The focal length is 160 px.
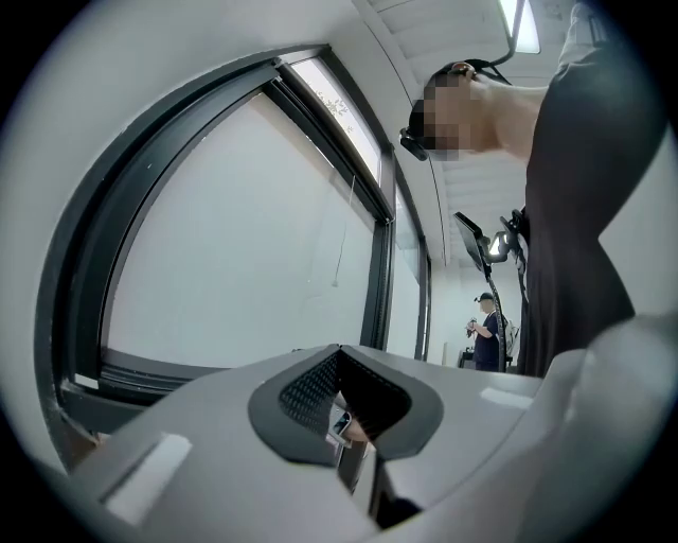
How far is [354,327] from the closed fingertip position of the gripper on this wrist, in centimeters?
58.8

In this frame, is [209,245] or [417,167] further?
[417,167]

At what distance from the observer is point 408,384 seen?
0.060 meters

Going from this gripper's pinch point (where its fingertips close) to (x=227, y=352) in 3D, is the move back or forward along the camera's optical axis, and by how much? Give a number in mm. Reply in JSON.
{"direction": "forward", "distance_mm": 154}

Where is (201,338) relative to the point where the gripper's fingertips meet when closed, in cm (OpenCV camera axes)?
(-26.3, 7.4, 11.8)

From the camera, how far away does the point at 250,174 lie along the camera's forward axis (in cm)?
31.8

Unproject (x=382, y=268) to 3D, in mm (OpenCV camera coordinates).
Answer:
(213, -6, 773)

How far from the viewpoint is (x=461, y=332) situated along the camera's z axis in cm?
237.0

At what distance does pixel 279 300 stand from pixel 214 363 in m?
0.201

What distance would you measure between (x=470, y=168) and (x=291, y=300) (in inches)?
88.12

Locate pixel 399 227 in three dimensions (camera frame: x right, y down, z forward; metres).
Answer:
(0.610, -0.434, 1.538)

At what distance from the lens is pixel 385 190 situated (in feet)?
3.206

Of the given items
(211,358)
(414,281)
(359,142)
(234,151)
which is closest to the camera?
(211,358)

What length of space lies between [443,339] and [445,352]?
9.14 inches

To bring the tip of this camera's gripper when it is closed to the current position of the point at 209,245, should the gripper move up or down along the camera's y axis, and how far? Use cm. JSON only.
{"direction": "up", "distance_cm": 10.1}

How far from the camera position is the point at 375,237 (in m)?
0.836

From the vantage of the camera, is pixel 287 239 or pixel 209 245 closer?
pixel 209 245

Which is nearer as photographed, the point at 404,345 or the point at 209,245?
the point at 209,245

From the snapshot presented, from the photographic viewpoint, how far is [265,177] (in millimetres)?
351

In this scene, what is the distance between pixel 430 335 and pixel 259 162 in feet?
10.557

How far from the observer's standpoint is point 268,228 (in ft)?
1.199

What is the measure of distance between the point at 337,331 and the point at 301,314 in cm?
19.2

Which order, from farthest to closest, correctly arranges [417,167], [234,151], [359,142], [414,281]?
[414,281] → [417,167] → [359,142] → [234,151]

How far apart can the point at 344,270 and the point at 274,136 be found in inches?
20.01

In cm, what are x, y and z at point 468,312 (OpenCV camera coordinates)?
(238.0, 78.0, 243.4)

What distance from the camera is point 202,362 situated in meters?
0.220

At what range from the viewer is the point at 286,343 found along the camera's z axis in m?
0.389
